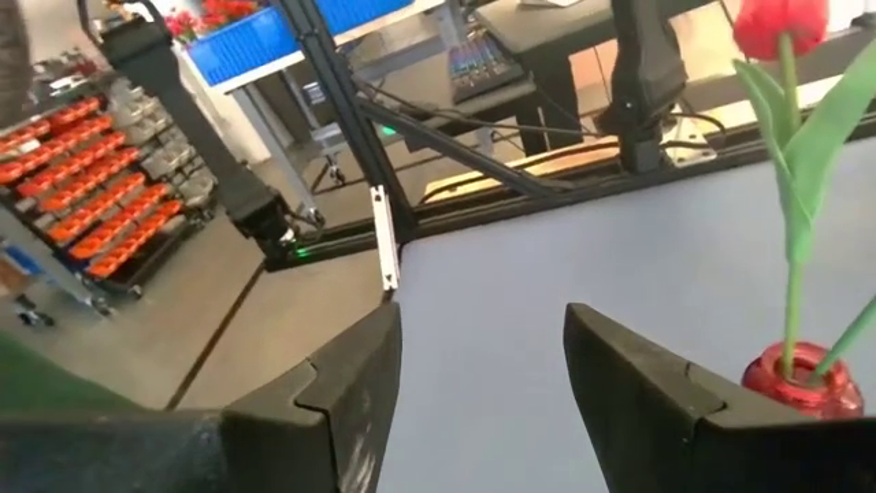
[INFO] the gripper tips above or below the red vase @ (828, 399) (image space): above
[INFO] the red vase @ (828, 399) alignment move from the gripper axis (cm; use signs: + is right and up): (+17.7, -8.8)
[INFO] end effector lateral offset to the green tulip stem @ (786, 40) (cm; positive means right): +12.7
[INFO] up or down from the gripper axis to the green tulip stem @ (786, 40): up
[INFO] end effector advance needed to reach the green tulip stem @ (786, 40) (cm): 10.1
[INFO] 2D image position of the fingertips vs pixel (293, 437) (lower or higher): higher
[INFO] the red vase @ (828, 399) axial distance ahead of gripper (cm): 8.1
